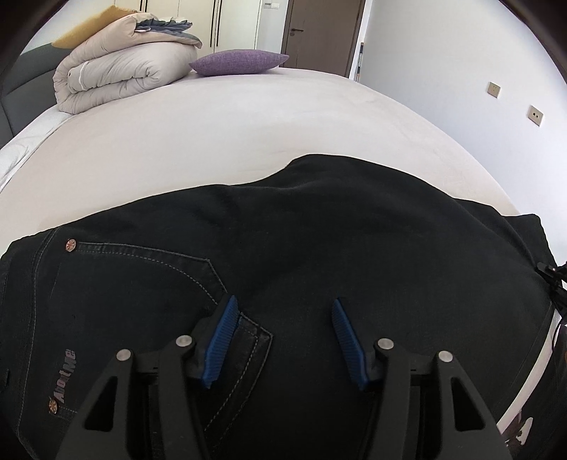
Input: Camera-to-spot at (x=302, y=79) range? Reply in plain English.
Output: Around 684 millimetres.
Input: How far is the spot at (x=250, y=367) from me, looking through this camera? Reply in plain English.
Output: Around 97 millimetres.
Input: Looking from the camera, how much further away is the spot at (x=230, y=245) than the spot at (x=276, y=325)? Reply in plain English.
Output: That's about 25 millimetres.
Input: Depth comparison between the spot at (x=409, y=227) and the spot at (x=207, y=260): which is farther? Reply in plain English.
Output: That would be the spot at (x=409, y=227).
Input: From this vantage point, how far off is the spot at (x=305, y=305)? Reply in plain English.
Output: The depth is 116 millimetres.
